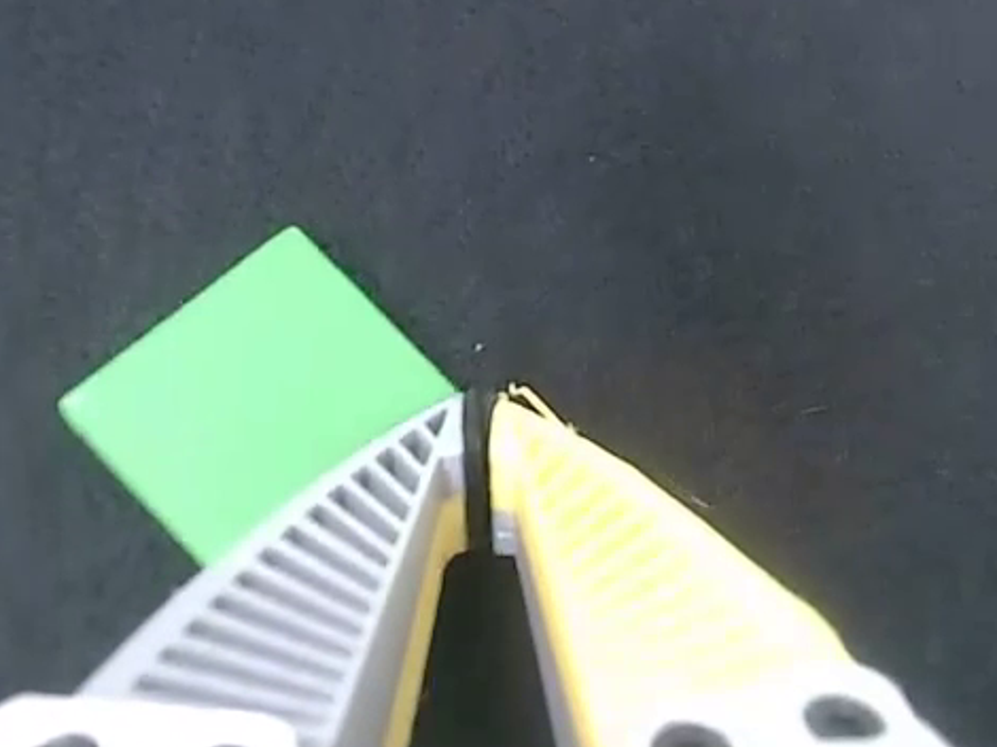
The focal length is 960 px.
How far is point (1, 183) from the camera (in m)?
0.134
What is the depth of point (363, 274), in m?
0.143
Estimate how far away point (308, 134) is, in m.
0.147
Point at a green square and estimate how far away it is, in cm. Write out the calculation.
Position in the image: (281, 370)
Endpoints: (132, 489), (374, 306)
Apparent size = sqrt((374 - 132)^2 + (489 - 306)^2) = 303 px
Physical size: about 3.9 cm
Distance = focal length * physical size / apparent size = 960 * 3.9 / 303 = 12.4 cm
